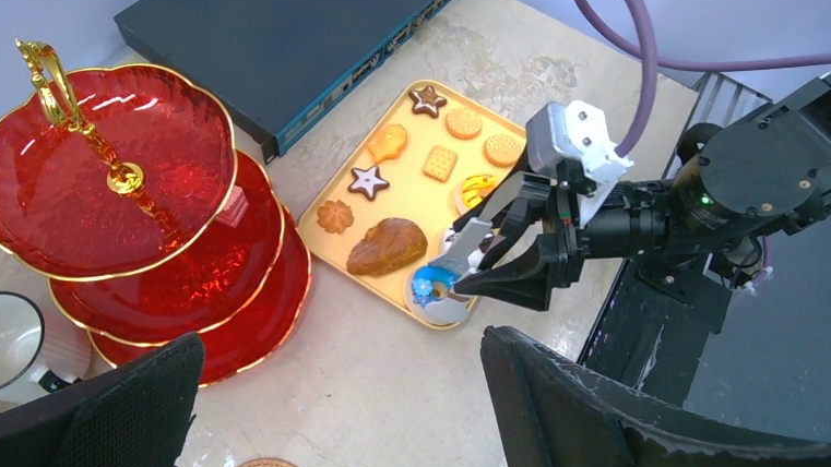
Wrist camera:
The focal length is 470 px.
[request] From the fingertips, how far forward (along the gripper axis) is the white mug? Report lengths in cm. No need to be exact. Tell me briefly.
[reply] About 13 centimetres along the axis.
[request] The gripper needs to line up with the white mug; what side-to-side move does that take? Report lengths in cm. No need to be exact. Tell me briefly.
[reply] Close to 32 centimetres left.
